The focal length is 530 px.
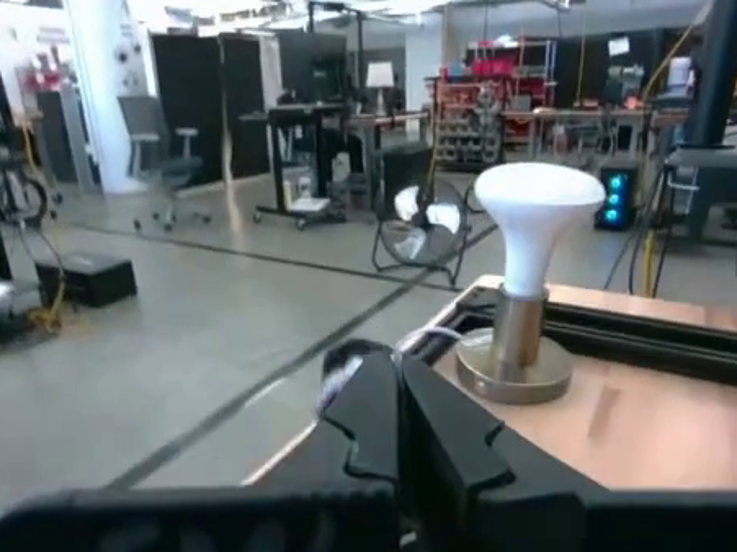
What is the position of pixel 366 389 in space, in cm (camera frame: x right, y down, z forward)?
(0.0, 1.9, 8.7)

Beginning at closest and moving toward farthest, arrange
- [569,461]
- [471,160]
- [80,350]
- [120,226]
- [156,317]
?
1. [569,461]
2. [80,350]
3. [156,317]
4. [120,226]
5. [471,160]

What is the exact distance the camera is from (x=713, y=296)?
2608 millimetres

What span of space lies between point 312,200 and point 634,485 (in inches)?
160.60

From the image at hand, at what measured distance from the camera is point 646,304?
1.900 feet

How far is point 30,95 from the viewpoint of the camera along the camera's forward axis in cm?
498.5

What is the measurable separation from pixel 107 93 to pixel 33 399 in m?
3.822

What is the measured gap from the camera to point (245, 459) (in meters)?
1.634

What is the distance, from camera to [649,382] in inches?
17.48

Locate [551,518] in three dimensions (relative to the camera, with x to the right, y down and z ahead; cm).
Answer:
(1.5, 2.0, 4.3)

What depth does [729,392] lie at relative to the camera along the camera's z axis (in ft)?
1.393

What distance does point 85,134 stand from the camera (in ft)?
17.191

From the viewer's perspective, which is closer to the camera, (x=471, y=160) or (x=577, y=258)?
(x=577, y=258)

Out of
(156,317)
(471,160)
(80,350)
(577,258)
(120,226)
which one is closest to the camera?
(80,350)

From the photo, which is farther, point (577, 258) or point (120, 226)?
point (120, 226)

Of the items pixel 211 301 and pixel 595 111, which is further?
pixel 595 111

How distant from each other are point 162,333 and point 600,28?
14.601 ft

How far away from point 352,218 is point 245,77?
2.118 m

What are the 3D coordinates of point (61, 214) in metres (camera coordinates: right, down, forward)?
(-2.833, -0.564, 4.781)

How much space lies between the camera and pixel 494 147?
4.895 m

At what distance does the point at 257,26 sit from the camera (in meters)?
5.193

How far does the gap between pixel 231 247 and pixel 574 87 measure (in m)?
3.328

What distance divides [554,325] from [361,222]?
12.349ft
